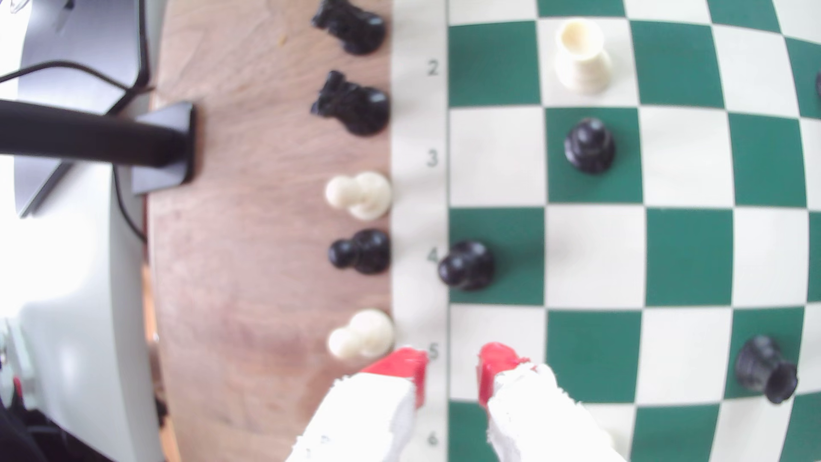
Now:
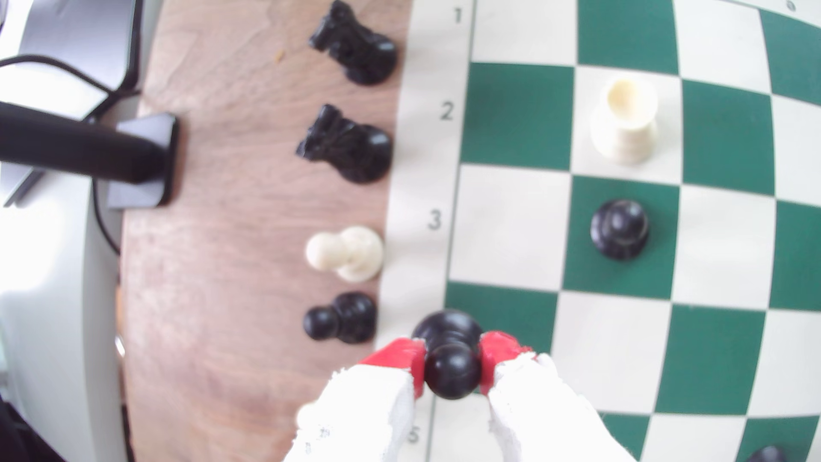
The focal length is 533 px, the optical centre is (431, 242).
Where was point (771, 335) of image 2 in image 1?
[742, 231]
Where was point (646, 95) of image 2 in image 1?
[594, 30]
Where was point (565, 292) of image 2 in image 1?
[550, 206]
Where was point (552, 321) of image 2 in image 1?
[543, 231]
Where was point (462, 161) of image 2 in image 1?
[450, 107]
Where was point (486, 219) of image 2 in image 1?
[476, 152]
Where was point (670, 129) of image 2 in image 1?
[623, 61]
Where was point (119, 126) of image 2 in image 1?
[139, 118]
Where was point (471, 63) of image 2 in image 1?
[449, 27]
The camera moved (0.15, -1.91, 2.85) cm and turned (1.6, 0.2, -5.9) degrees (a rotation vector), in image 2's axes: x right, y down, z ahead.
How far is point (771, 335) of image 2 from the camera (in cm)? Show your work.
Same point in image 1: (742, 231)
Lens distortion: too large to triangulate
Depth ≈ 13.8 cm
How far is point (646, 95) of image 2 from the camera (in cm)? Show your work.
Same point in image 1: (594, 30)
Lens distortion: too large to triangulate
Depth ≈ 12.6 cm
